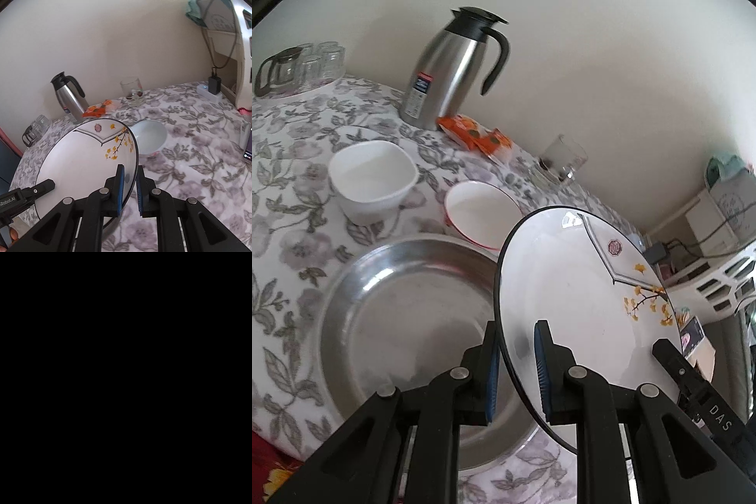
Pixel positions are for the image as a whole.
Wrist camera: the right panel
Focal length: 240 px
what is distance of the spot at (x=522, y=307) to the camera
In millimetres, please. 132
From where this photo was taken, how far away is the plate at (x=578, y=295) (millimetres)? 166
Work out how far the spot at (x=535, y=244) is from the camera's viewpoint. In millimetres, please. 157
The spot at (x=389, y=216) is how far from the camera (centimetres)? 29.5
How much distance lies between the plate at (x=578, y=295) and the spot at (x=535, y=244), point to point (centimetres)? 5.0
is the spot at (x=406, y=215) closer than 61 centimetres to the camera yes
